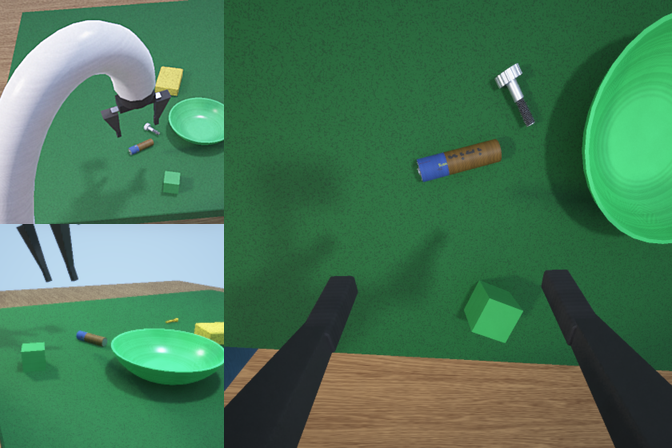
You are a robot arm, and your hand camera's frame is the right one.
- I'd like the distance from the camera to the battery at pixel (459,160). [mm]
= 200
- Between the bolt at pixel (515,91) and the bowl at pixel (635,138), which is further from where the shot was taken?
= bowl
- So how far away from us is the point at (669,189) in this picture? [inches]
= 9.5
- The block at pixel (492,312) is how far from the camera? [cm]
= 21.8
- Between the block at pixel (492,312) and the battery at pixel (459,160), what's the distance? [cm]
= 12.7
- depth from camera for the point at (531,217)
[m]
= 0.239
